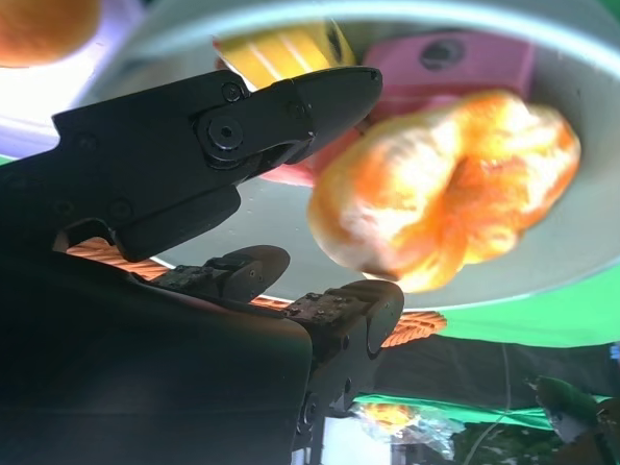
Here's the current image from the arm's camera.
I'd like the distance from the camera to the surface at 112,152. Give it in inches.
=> 2.7 inches
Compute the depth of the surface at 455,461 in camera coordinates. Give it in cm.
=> 105.9 centimetres
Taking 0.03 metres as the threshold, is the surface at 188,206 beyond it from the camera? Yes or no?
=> yes
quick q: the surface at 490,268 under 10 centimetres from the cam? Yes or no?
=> no
